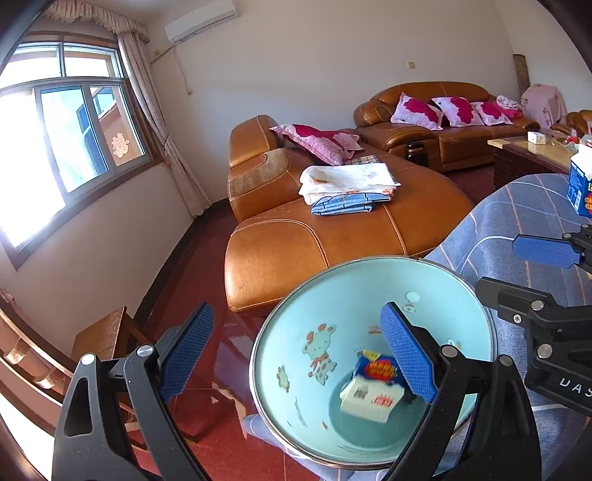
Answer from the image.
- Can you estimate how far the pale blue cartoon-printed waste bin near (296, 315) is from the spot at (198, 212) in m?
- ~2.4 meters
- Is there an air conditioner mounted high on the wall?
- Yes, there is.
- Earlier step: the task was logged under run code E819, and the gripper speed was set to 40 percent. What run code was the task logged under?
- E819
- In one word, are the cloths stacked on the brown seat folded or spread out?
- Folded
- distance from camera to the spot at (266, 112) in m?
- ~2.1 meters
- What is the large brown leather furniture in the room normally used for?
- It is used for sitting or lounging on.
